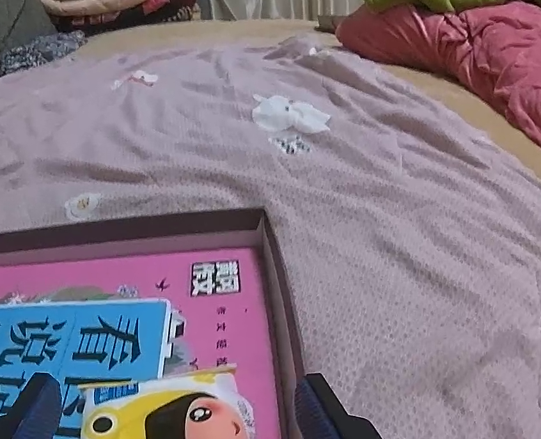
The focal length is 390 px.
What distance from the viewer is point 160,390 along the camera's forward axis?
6.06 inches

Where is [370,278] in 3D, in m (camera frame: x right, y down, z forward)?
(0.065, 0.036, 0.246)

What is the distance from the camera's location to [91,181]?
0.34m

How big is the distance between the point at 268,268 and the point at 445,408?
13.5cm

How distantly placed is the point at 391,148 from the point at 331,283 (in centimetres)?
22.9

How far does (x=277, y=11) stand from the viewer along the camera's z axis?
2431 mm

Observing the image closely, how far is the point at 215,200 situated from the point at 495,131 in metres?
0.48

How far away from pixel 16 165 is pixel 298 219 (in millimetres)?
310

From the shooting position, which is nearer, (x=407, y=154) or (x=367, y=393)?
(x=367, y=393)

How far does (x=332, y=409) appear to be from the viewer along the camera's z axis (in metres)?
0.09

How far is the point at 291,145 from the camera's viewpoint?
398 mm

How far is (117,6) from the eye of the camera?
1.45 m

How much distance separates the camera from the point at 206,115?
0.47 meters

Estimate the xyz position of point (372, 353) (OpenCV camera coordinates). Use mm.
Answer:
(57, 69, 199)

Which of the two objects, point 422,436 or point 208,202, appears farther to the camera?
point 208,202

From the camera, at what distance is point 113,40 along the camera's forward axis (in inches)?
48.45

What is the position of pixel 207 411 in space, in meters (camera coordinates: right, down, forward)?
(-0.023, 0.075, 0.140)

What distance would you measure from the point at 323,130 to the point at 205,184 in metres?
0.17

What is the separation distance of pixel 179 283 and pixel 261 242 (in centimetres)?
6.5

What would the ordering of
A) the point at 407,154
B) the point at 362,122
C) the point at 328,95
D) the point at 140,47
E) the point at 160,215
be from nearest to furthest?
the point at 160,215 < the point at 407,154 < the point at 362,122 < the point at 328,95 < the point at 140,47

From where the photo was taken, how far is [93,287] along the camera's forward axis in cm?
24.0

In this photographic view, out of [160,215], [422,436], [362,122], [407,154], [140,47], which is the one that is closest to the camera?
[422,436]

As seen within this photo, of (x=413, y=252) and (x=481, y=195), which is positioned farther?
(x=481, y=195)
